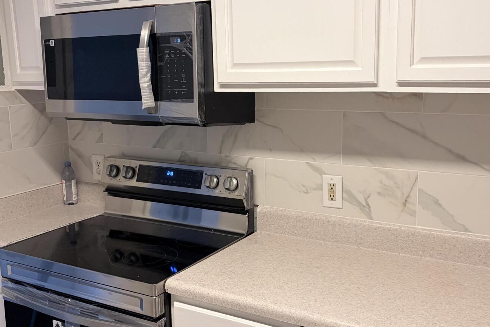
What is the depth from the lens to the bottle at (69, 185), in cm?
276.0
